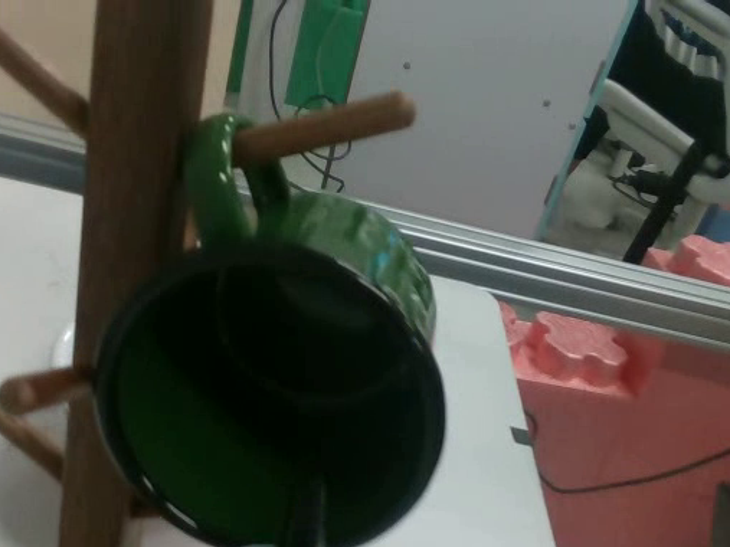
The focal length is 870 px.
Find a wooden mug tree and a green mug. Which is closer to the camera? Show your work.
Wooden mug tree: at (138, 115), depth ≈ 22.1 cm
Green mug: at (267, 367), depth ≈ 30.4 cm
Compare the depths: 22.1 < 30.4
Answer: wooden mug tree
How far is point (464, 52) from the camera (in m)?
1.110
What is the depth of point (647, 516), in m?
1.328
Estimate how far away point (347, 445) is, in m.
0.282
